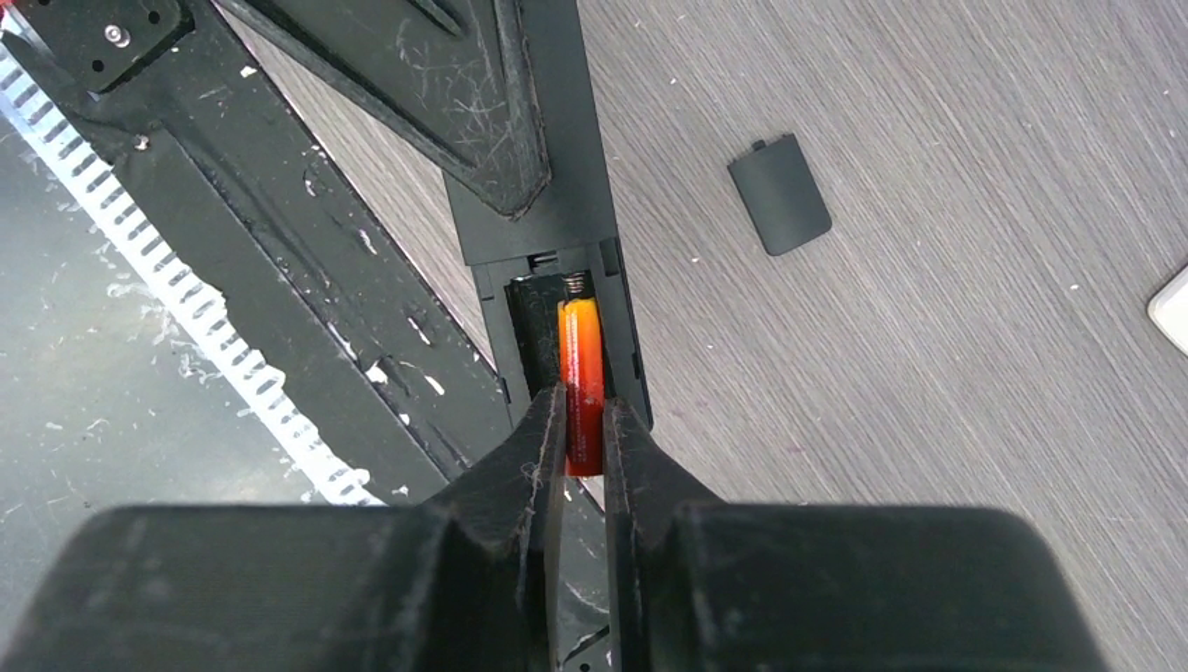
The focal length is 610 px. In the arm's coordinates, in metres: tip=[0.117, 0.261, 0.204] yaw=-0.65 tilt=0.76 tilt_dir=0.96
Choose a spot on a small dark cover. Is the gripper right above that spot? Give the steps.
Small dark cover: pixel (774, 175)
Where the gripper would land: (603, 326)
Error right in the picture ≈ 0.090 m
Error up in the picture ≈ 0.083 m
Picture right, in the arm's axes = (cos(yaw), sin(yaw)) = (cos(-0.65), sin(-0.65)) = (0.796, -0.605)
Picture up, in the arm's axes = (-sin(yaw), cos(yaw)) = (0.605, 0.796)
Move = error right × picture right + error up × picture up = 0.090 × (0.796, -0.605) + 0.083 × (0.605, 0.796) = (0.122, 0.012) m
Goal = tip + move = (0.117, 0.261) + (0.122, 0.012) = (0.239, 0.273) m
Distance to move = √(0.122² + 0.012²) = 0.123 m
Lined up (within 0.02 m)? 0.123 ≥ 0.02, so no
